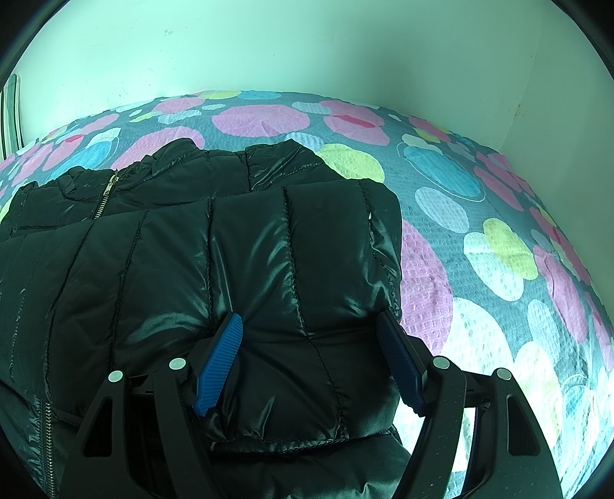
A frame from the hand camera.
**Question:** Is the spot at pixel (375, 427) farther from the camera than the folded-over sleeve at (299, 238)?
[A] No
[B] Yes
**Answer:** A

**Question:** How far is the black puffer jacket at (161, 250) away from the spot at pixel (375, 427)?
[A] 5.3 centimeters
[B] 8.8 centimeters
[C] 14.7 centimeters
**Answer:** C

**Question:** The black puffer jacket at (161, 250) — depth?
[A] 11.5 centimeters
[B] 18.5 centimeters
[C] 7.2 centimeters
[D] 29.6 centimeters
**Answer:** A

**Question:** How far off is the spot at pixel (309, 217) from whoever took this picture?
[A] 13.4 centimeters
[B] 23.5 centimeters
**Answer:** A

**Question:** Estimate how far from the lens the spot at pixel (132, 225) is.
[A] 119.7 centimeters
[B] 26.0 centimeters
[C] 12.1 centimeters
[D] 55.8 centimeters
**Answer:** C

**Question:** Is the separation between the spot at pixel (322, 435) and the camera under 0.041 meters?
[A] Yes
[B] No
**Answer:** B

